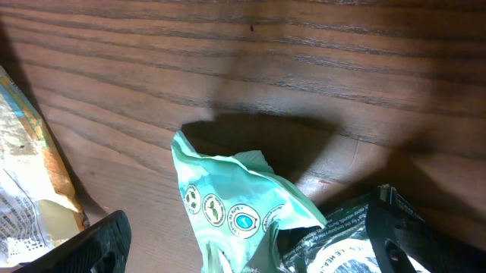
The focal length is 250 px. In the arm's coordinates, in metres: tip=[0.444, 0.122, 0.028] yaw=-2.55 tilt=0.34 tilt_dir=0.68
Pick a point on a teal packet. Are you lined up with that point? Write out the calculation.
Teal packet: at (244, 203)
Going straight down, the gripper lands at: (244, 216)
Gap right in the image ~ -0.001 m
Gap up in the image ~ 0.004 m
Image right, in the arm's axes = (cos(yaw), sin(yaw)) = (cos(-2.55), sin(-2.55)) = (-0.830, -0.558)
Image up, in the arm's axes = (-sin(yaw), cos(yaw)) = (0.558, -0.830)
Move = gap right * image right + gap up * image up = -0.001 * (-0.830, -0.558) + 0.004 * (0.558, -0.830) = (0.003, -0.003) m
Goal = tip + move = (0.444, 0.122) + (0.003, -0.003) = (0.447, 0.119) m
Length of the move = sqrt(0.003**2 + (-0.003)**2) = 0.004 m
Lined up (within 0.02 m)? 0.004 < 0.02, so yes
